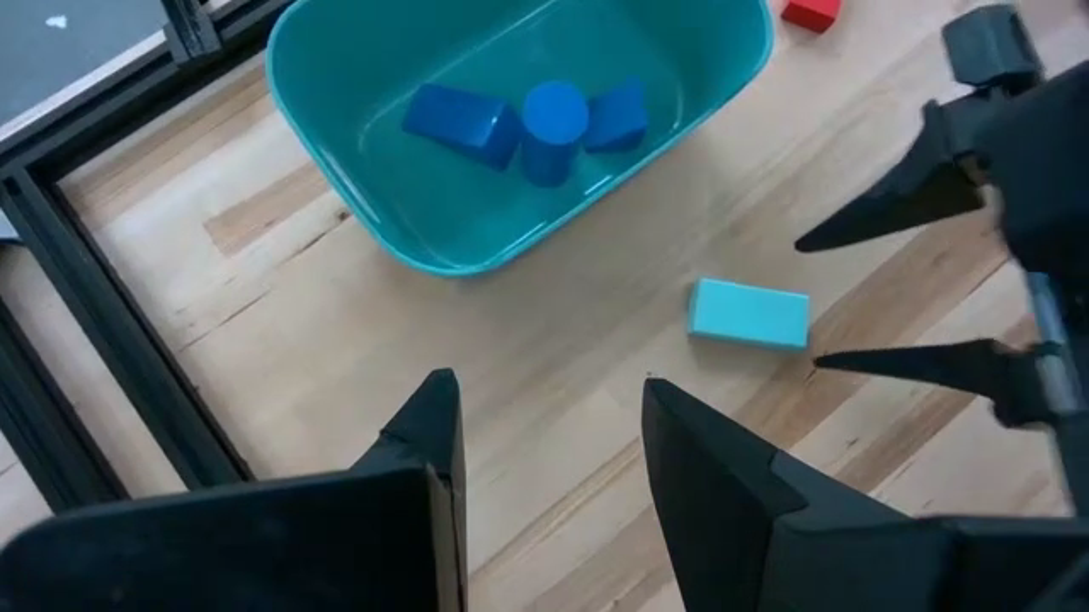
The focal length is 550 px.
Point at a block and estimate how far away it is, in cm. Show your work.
Pixel: (747, 315)
Edge pixels: (687, 304), (808, 324)
Size in the image = √((808 - 687)² + (324 - 304)²) = 123 px
Real size ≈ 6.5 cm
Distance = focal length × real size / size in the image = 550 × 6.5 / 123 = 29.1 cm
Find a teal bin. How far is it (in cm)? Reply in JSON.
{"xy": [460, 211], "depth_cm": 30.6}
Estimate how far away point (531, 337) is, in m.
0.301
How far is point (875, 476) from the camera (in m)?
0.295
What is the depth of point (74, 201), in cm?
30.3
